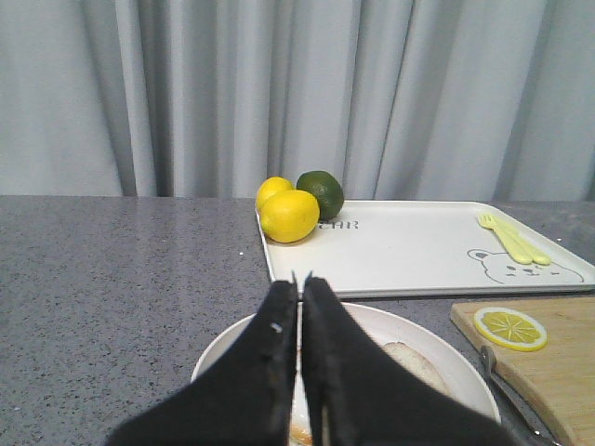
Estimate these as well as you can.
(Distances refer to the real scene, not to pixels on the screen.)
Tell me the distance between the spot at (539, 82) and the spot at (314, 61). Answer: 40.2 centimetres
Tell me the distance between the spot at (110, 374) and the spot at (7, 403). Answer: 6.5 centimetres
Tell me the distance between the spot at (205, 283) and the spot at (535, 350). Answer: 30.6 centimetres
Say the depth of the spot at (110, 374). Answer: 34.1 centimetres
